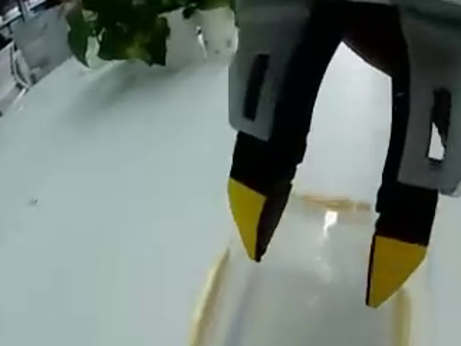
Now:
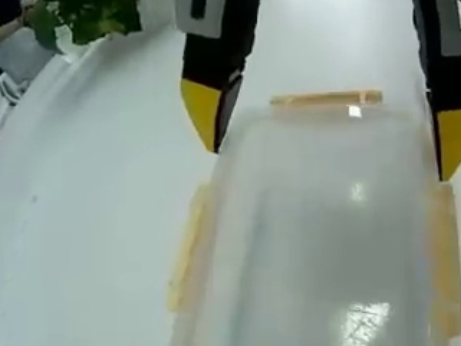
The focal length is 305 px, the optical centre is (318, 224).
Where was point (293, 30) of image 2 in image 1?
hidden
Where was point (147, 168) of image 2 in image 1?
[154, 211]
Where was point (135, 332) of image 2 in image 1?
out of view
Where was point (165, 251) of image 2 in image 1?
[163, 293]
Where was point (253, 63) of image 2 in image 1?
hidden
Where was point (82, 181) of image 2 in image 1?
[88, 202]
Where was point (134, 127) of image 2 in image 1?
[145, 165]
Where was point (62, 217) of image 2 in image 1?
[63, 230]
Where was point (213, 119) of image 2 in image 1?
moved
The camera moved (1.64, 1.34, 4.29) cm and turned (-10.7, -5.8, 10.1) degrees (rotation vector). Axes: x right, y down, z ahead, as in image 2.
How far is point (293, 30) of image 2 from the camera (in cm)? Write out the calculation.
Match in image 1: hidden, so can't triangulate
Depth ≈ 32.5 cm
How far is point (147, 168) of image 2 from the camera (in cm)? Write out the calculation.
Match in image 1: (154, 211)
Lens distortion: too large to triangulate
Depth ≈ 25.3 cm
